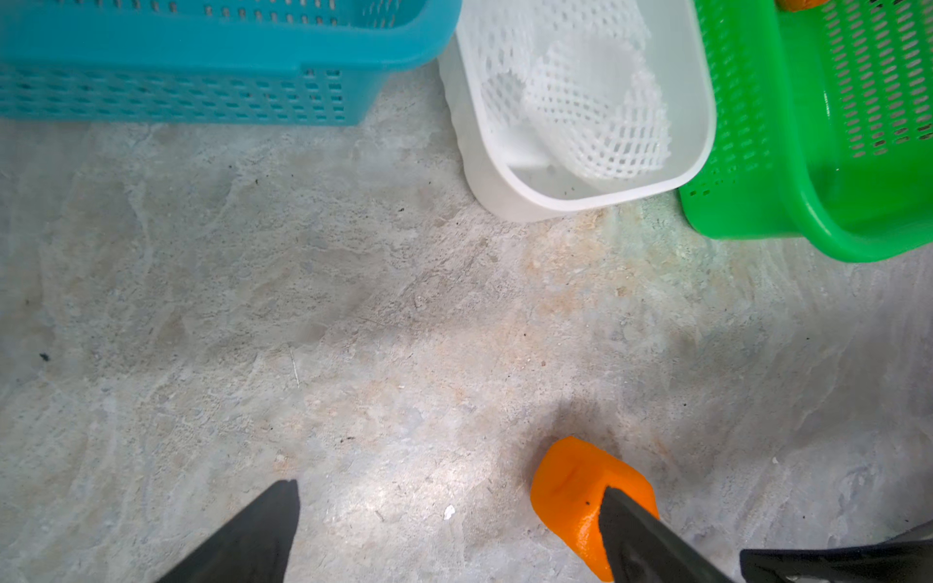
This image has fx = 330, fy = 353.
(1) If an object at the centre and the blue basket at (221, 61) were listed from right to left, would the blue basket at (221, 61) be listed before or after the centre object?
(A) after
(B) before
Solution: A
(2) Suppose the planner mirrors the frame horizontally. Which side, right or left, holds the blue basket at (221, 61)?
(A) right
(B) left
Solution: A
